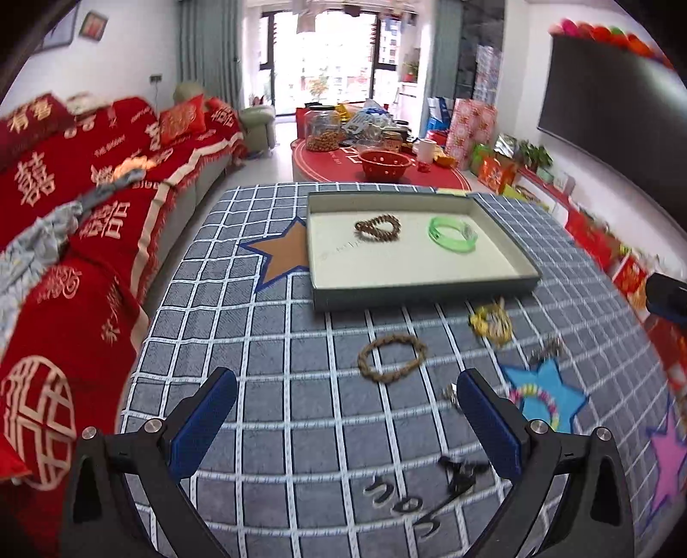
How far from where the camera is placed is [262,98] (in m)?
3.28

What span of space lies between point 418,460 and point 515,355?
15.0cm

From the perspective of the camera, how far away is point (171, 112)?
1.33 m

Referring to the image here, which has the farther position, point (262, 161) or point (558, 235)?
point (262, 161)

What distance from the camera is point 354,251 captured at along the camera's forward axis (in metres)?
0.33

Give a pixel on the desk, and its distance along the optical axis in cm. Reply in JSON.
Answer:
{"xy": [241, 309], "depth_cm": 26.0}

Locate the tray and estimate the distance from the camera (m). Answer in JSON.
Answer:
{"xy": [423, 286], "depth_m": 0.247}

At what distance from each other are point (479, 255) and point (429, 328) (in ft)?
0.54

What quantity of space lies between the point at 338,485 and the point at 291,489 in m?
0.03

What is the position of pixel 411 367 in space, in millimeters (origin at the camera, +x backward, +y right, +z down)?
(-218, 56, 63)

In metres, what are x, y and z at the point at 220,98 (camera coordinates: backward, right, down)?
(-2.206, -1.482, -2.291)

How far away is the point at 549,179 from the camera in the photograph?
158.9 cm

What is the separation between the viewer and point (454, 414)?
18.9cm

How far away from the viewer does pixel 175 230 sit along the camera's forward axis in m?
1.00

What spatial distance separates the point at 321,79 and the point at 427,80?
1.94 m

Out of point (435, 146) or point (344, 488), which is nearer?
point (344, 488)

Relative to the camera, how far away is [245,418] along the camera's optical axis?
18.1 cm

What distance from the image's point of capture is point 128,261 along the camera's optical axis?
629mm

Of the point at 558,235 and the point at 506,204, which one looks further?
the point at 506,204

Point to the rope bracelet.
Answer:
(392, 357)
